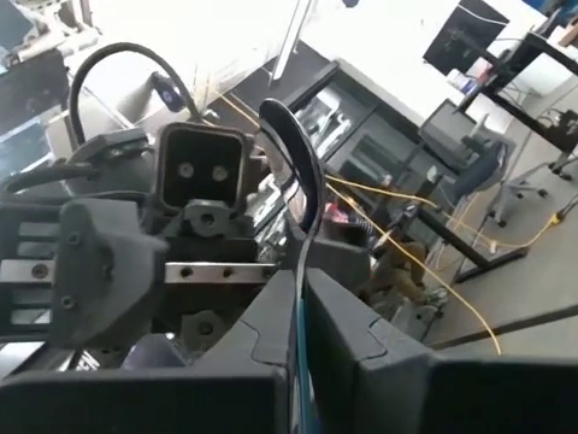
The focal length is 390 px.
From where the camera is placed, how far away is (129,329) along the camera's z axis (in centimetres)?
14.0

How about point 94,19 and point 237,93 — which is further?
point 237,93

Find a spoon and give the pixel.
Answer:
(290, 135)

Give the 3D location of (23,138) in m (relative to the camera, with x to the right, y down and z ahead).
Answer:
(-1.636, -0.487, 2.252)

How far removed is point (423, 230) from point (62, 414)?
391.1 centimetres

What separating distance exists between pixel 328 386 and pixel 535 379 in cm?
4.6

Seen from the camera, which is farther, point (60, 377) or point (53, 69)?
point (53, 69)

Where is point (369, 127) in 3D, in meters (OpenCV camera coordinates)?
(0.901, -1.026, 4.524)

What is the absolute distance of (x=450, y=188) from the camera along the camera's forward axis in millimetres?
3776

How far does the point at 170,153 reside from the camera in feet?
0.70

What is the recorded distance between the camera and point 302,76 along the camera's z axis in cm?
447.0

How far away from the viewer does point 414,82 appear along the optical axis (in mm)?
4363

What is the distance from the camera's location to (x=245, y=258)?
0.21 meters

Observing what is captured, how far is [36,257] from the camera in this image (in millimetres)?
166

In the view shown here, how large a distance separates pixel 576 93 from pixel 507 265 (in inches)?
74.09

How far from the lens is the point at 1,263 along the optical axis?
153 mm

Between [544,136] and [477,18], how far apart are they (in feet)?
3.87

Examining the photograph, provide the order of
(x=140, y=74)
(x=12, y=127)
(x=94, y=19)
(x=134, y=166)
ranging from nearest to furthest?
1. (x=134, y=166)
2. (x=12, y=127)
3. (x=94, y=19)
4. (x=140, y=74)
